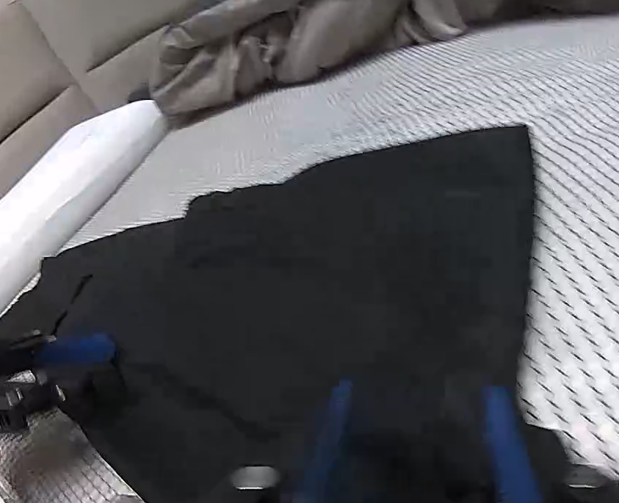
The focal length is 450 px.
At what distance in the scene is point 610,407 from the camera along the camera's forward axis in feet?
0.410

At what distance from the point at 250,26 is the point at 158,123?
311 millimetres

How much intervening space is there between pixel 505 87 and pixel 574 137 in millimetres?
131

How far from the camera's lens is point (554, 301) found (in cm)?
17.3

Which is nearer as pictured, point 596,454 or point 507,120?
point 596,454

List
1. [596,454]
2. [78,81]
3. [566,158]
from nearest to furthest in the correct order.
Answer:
[596,454]
[566,158]
[78,81]

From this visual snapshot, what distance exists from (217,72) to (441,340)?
728 millimetres

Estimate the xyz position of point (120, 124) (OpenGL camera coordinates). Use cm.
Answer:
(-41.1, 26.4, -86.2)

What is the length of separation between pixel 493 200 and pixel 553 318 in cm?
9.3

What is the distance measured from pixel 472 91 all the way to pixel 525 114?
0.310ft

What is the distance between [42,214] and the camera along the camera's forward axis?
0.754m

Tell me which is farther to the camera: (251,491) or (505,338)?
(505,338)

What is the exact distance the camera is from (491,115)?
1.087 ft

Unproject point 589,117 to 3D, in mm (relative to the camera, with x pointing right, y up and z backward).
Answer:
(197, 102, -267)

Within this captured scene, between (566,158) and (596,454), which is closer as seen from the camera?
(596,454)

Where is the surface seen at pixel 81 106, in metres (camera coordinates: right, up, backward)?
(-0.691, 0.417, -1.147)

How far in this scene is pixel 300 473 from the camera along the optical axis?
0.081 m

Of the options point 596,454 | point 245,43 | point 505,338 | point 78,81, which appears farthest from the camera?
point 78,81

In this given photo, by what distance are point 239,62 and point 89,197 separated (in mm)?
369

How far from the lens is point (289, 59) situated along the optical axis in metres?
0.703

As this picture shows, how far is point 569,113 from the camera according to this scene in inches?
11.09

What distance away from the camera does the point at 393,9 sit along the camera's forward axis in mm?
620

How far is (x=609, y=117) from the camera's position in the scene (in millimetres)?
255
